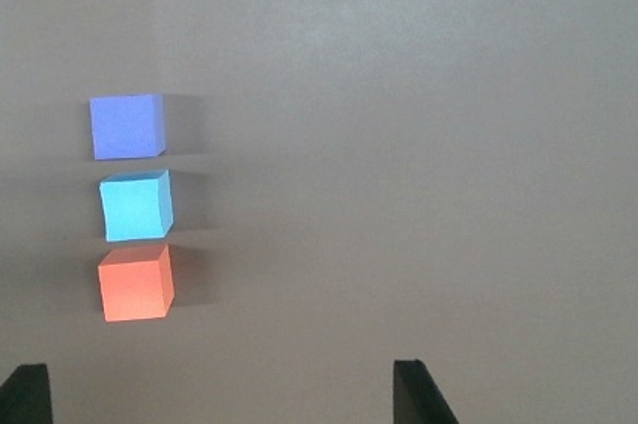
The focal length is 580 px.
L/R of the orange block at (134, 274) w.r.t. gripper:
Left.
end effector lateral offset to the blue block at (139, 209):
Left 106 mm.
the orange block at (134, 274) along-axis offset from the fingertips:
412 mm.
